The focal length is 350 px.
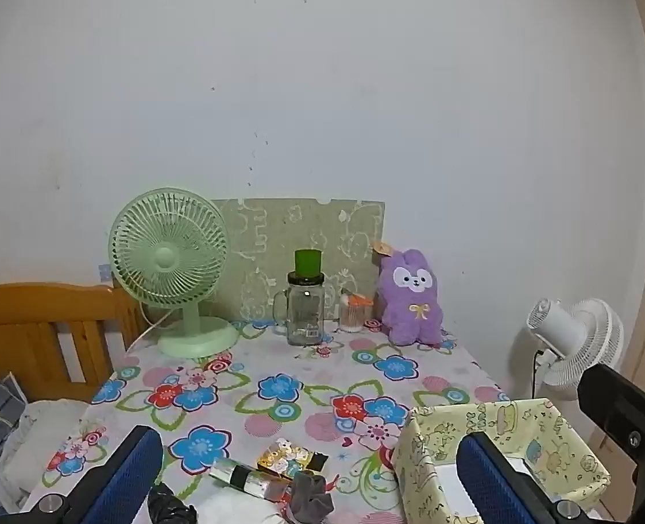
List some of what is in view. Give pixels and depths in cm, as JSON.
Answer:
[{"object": "purple plush bunny", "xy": [408, 296], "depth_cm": 72.9}, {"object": "white folded cloth", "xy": [235, 523], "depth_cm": 25.3}, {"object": "black crumpled bag", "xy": [173, 523], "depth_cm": 22.6}, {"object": "small jar", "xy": [352, 313], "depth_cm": 76.3}, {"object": "wooden bed headboard", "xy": [29, 329], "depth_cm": 71.6}, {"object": "grey scrunchie", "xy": [312, 500], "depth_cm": 27.1}]

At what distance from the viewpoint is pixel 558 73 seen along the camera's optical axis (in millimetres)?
753

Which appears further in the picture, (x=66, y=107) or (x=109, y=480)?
(x=66, y=107)

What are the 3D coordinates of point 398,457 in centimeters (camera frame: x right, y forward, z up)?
(8.8, 34.4, -21.3)

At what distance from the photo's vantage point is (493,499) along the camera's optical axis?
0.070m

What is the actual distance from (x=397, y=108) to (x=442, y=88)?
135 millimetres

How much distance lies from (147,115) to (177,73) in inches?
4.55

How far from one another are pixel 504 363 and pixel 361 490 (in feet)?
2.585

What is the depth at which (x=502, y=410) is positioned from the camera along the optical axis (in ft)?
1.141

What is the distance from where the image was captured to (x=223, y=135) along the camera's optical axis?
72.8 centimetres

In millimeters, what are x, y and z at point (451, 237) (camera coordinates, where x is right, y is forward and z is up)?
(316, 837, 68)

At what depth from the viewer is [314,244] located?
0.807 meters

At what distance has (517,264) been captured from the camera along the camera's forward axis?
872 millimetres

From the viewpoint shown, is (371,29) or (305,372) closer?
(305,372)

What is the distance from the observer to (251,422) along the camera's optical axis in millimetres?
457

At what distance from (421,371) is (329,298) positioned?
30.3cm

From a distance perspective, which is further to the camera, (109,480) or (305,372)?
(305,372)

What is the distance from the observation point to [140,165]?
0.716 metres
